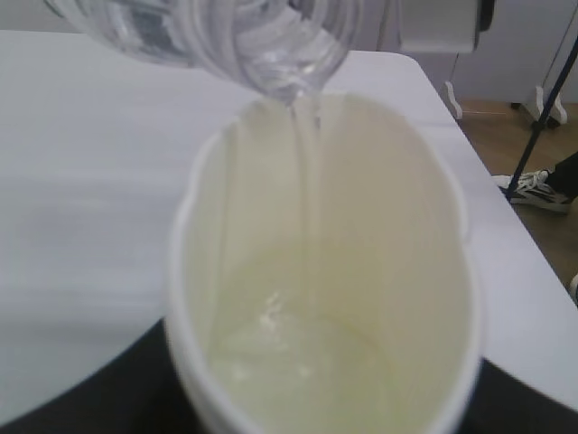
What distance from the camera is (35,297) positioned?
0.670 feet

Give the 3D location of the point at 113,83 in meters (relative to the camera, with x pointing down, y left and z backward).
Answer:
(-0.100, 0.149, -0.379)

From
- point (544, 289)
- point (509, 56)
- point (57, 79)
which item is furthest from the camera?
point (509, 56)

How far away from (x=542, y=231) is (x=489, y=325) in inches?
55.08

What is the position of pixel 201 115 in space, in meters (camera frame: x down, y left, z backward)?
(-0.068, 0.068, -0.348)

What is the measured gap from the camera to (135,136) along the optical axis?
0.317m

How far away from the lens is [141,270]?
0.725 feet

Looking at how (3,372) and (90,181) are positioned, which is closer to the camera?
(3,372)

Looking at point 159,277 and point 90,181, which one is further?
point 90,181

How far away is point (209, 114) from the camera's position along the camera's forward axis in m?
0.350

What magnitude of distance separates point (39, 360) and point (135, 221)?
0.287 ft

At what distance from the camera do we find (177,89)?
37.9 cm

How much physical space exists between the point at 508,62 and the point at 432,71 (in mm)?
346

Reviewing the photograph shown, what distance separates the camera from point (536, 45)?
6.204 feet

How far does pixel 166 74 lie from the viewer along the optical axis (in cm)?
40.1

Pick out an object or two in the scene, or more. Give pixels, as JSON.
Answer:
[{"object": "bottle", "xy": [263, 41]}, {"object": "cup", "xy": [316, 308]}, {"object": "shoe", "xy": [542, 190]}]

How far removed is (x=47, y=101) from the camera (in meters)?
0.346

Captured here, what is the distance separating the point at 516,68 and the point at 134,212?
209.5 cm
